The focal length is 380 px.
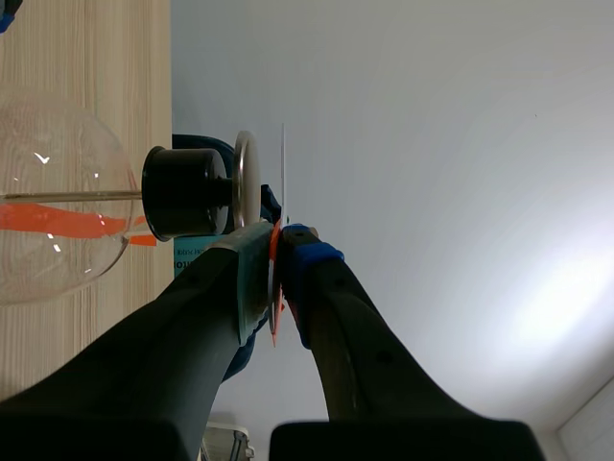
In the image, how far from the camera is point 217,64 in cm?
79.7

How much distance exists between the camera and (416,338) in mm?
1522

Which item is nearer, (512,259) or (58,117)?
(58,117)

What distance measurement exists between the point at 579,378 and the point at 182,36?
2176 millimetres

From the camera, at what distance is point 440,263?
1236 mm

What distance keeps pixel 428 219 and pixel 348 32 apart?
575mm

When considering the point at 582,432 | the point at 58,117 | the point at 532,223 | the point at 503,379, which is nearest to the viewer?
the point at 58,117

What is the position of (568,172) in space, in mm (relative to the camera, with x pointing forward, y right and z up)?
(1011, 696, 153)

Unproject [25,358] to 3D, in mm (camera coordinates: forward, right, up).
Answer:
(225, -175, -79)

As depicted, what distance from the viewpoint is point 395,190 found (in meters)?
1.036

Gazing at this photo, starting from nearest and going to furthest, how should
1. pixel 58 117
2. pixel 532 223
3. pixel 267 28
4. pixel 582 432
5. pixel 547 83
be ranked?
pixel 58 117 → pixel 267 28 → pixel 547 83 → pixel 532 223 → pixel 582 432

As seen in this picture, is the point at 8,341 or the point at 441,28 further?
the point at 441,28

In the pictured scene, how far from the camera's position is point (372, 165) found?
3.220ft

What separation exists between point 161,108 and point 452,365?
163.5cm

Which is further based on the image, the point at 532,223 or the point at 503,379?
the point at 503,379

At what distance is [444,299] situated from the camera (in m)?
1.358

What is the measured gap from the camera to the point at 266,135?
91.2 cm

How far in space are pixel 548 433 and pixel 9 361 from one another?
2802 mm

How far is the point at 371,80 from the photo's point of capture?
837 millimetres

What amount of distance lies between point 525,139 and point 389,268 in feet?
1.793

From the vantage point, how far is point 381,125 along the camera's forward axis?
2.986 ft

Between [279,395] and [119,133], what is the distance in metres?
1.620

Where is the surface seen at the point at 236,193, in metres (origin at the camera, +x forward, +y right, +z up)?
(0.131, -0.027, 0.012)
